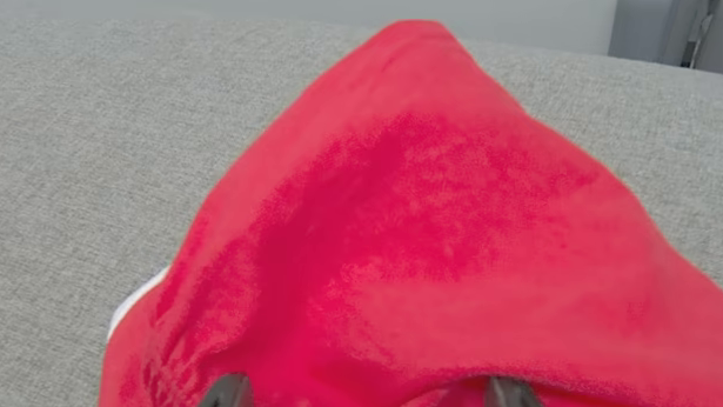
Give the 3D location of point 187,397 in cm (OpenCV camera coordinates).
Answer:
(-3.6, 4.0, 11.7)

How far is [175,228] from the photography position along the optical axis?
8.44 inches

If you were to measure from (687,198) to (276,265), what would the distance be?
0.490 ft

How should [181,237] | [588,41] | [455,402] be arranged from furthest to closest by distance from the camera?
[588,41], [181,237], [455,402]

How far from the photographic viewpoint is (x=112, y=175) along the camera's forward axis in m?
0.240

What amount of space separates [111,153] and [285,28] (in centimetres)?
11.0

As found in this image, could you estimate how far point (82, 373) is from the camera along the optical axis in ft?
0.582

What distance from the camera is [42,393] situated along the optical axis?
0.574 ft

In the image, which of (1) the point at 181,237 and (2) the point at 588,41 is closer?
(1) the point at 181,237

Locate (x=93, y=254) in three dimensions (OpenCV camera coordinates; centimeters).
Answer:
(-9.8, 1.9, 21.1)

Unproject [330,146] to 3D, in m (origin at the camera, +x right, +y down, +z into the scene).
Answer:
(-0.006, -0.011, 0.125)

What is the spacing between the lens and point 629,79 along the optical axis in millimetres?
249

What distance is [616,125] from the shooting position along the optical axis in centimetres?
22.8

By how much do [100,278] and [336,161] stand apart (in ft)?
0.397

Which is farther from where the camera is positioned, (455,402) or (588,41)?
(588,41)

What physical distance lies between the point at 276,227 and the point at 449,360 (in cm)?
4.4

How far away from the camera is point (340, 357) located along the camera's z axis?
0.113 m

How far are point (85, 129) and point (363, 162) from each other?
0.187m

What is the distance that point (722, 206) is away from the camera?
0.635 ft

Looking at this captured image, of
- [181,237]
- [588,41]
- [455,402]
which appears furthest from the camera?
[588,41]

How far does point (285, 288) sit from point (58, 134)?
19.2 cm

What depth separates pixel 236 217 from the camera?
12.3 cm
